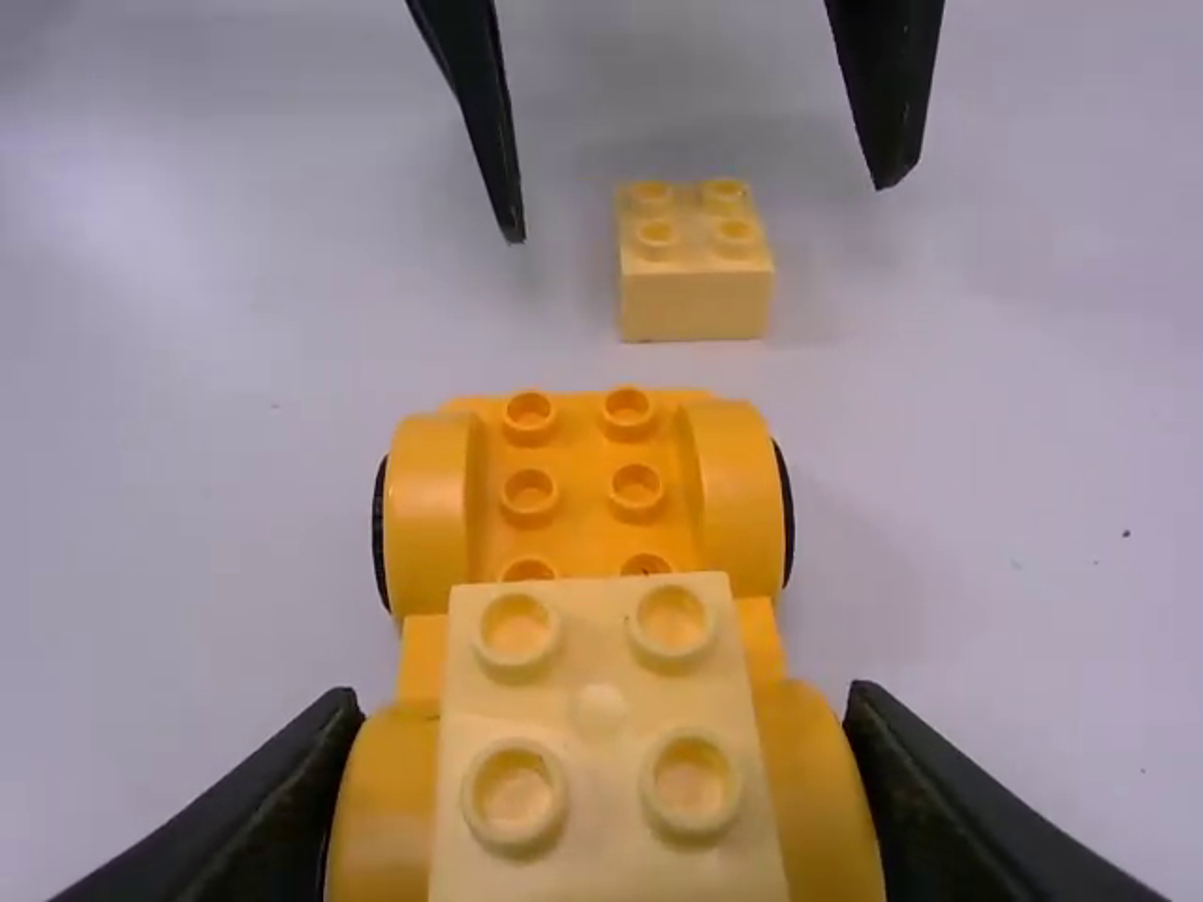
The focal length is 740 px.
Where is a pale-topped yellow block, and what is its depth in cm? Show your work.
Location: (604, 765)
Edge pixels: (440, 737), (758, 737)
Size in pixels = 758 - 440 = 318 px
True size ≈ 3.2 cm
Depth = focal length · true size / size in pixels = 740 · 3.2 / 318 = 7.4 cm
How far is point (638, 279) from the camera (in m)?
0.154
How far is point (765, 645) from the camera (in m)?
0.098
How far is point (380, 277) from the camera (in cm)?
18.5
